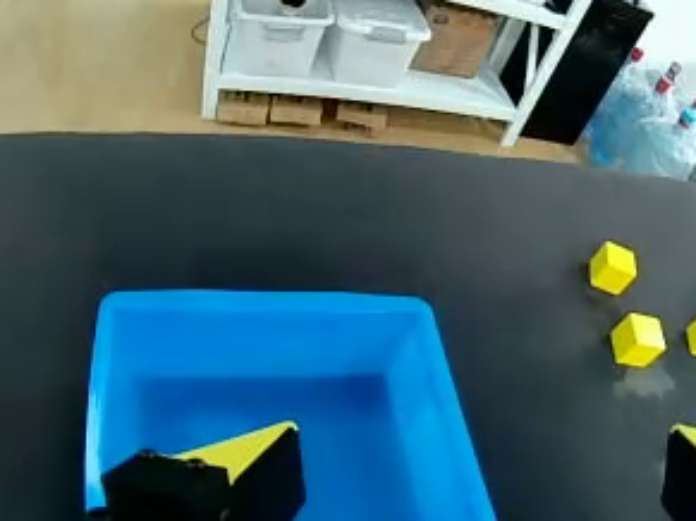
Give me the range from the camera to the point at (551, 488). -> 27.3 cm
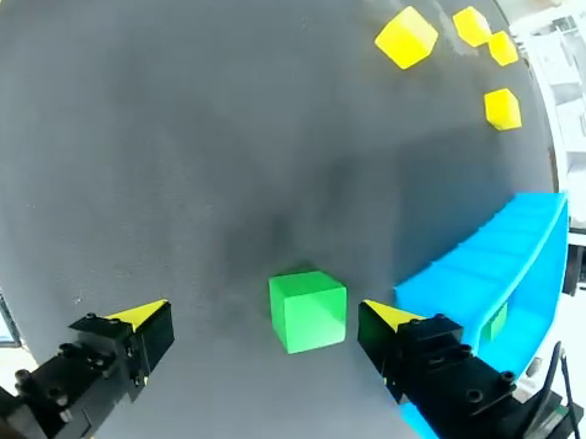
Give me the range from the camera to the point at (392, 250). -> 15.2 cm
